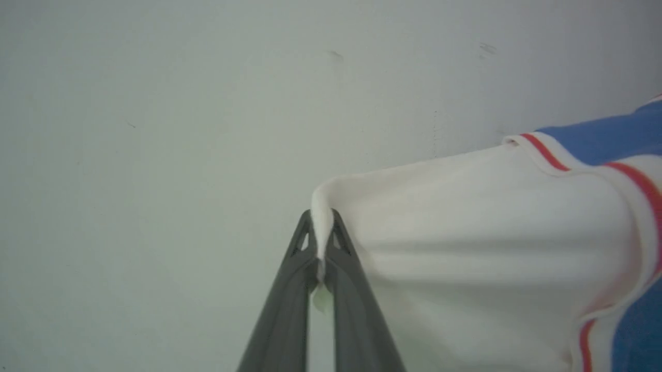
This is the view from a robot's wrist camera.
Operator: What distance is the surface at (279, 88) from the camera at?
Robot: Looks like 29.2 cm.
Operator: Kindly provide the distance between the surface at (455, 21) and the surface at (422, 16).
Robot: Roughly 3.7 cm.
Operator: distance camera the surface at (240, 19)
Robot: 28.4 cm from the camera.
